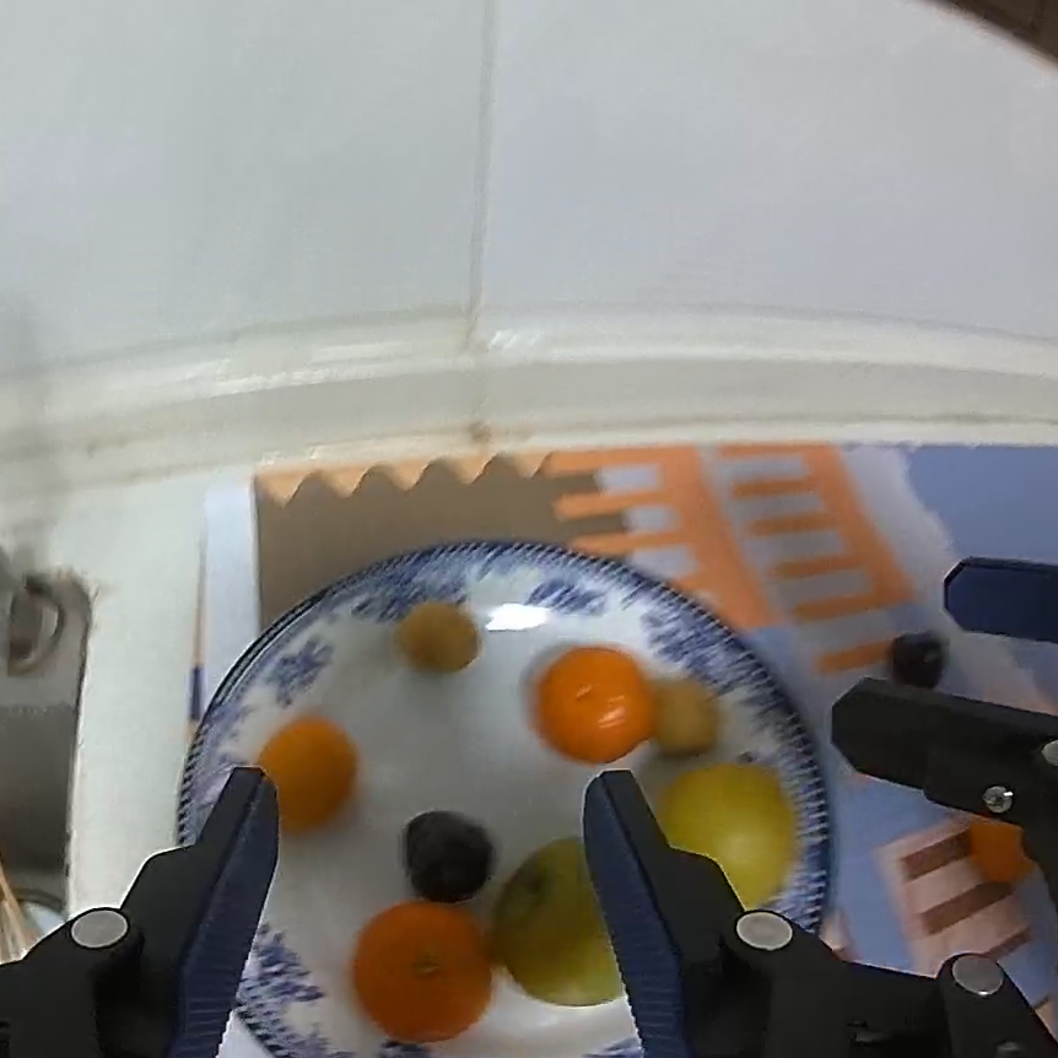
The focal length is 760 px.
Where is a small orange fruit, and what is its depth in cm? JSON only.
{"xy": [998, 848], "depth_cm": 20.6}
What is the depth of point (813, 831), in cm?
22.2
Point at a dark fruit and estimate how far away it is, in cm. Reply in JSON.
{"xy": [447, 856], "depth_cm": 20.6}
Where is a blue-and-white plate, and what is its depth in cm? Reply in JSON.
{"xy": [317, 1037], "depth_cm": 18.5}
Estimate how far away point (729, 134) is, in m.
0.260
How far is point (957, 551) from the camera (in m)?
0.322
